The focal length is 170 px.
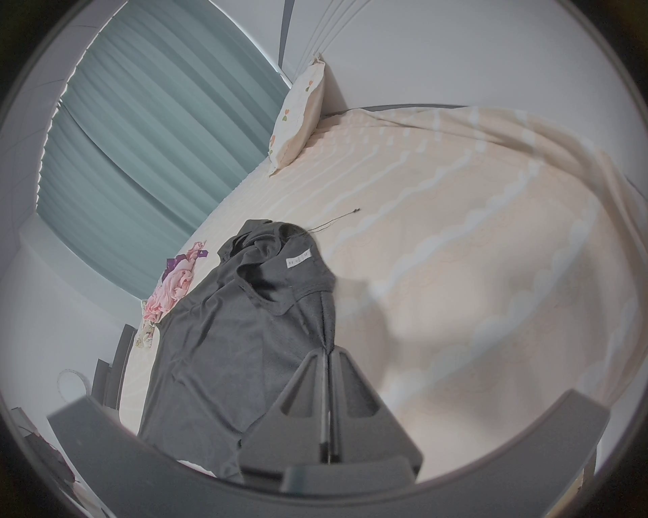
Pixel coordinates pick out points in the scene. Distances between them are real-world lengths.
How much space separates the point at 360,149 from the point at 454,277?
315 mm

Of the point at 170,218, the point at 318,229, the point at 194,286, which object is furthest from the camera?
the point at 170,218

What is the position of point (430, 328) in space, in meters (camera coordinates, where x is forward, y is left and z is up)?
(0.101, -0.071, -0.046)

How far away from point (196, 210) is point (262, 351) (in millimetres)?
1831

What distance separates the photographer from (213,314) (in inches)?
10.33

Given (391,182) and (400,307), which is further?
(391,182)

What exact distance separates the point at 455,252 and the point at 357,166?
23.5cm

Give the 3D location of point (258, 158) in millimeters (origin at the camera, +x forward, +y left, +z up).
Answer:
(1345, 569, 884)

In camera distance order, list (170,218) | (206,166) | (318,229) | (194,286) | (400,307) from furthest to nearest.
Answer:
(170,218), (206,166), (194,286), (318,229), (400,307)

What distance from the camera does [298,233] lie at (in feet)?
0.78

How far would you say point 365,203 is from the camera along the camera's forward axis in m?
0.21

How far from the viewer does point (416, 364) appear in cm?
9.4

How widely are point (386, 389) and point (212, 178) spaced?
1.79m

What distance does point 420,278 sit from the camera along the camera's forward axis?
0.407 ft

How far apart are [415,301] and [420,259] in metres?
0.04

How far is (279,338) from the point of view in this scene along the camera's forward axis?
0.526ft

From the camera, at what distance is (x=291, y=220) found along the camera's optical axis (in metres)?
0.29

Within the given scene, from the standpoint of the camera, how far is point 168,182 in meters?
1.18

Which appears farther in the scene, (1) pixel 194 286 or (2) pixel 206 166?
(2) pixel 206 166

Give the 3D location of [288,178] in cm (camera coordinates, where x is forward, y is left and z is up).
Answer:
(44.7, 9.5, 22.0)

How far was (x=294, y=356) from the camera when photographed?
139mm

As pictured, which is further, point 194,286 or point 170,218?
point 170,218

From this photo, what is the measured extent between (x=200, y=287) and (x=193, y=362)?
19.7cm
